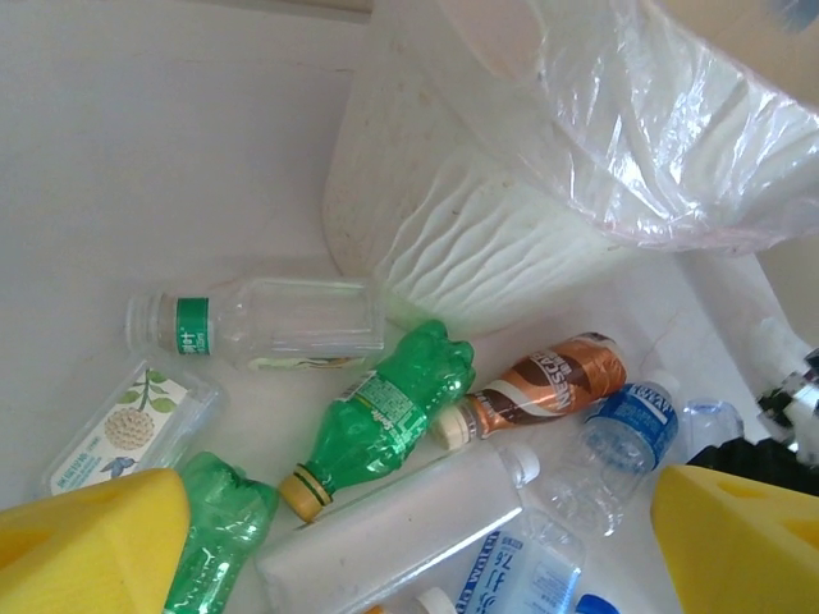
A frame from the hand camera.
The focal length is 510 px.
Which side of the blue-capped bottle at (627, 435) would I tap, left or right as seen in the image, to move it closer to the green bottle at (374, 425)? right
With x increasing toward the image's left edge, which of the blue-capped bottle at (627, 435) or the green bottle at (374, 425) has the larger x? the green bottle
